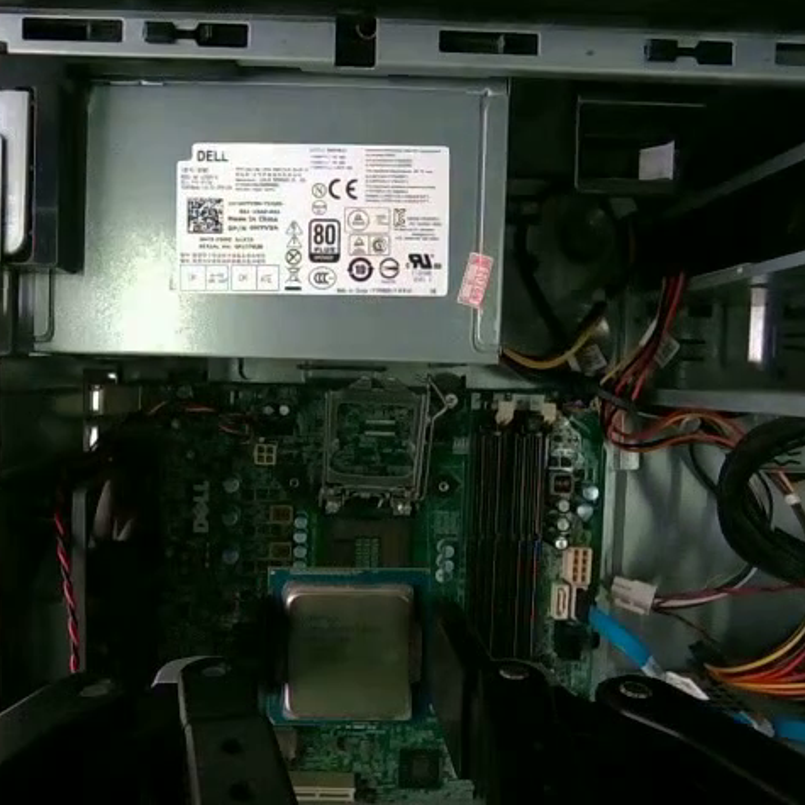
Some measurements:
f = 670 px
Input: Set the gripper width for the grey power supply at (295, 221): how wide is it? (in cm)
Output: Somewhere near 7.9 centimetres.
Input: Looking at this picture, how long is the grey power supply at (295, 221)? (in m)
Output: 0.118 metres.
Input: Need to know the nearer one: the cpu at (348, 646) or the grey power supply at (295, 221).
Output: I'd say the cpu.
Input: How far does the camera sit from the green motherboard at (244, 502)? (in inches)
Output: Somewhere near 13.3 inches.
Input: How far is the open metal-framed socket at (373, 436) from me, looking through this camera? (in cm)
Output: About 33.6 centimetres.
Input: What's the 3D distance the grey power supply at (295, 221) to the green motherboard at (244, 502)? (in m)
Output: About 0.180 metres, straight-line.
